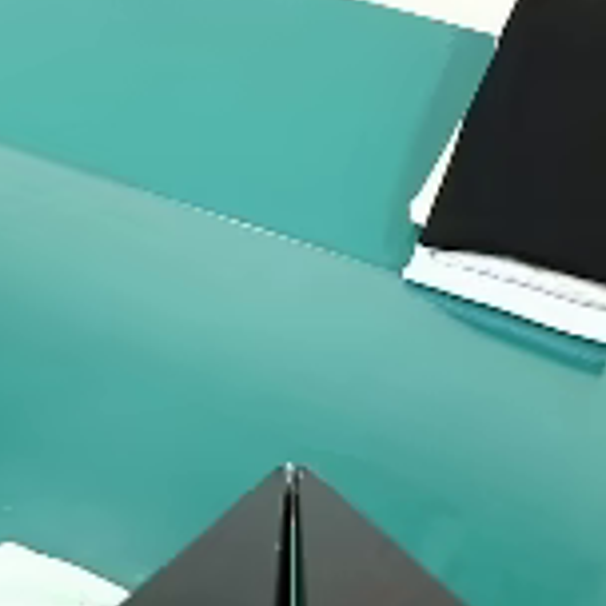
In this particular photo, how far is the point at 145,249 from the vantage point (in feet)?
2.584

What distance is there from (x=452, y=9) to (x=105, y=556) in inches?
26.28

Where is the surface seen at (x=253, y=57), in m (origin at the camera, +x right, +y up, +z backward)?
(-0.051, 0.249, -0.941)

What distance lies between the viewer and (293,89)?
0.916 meters

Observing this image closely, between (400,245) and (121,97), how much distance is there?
12.61 inches

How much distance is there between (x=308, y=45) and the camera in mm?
953

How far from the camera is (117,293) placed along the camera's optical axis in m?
0.759

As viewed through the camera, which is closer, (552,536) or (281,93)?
(552,536)

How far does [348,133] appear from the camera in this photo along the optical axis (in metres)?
0.882

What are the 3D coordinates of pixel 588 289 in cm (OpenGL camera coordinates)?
(22.9, 1.1, -75.6)

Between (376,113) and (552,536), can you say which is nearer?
(552,536)

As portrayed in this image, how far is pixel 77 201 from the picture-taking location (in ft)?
2.678

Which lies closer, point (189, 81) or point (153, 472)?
point (153, 472)

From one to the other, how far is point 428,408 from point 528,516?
0.108 metres

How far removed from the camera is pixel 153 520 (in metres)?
0.643

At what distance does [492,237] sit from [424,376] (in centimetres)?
13.7

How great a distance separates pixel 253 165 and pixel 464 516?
1.259 ft

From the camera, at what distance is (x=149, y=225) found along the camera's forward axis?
0.804 metres

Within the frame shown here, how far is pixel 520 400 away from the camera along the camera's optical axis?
71.3 cm

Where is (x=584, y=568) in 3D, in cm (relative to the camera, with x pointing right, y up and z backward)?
(19.1, -18.1, -62.8)

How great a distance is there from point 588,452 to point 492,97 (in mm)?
330
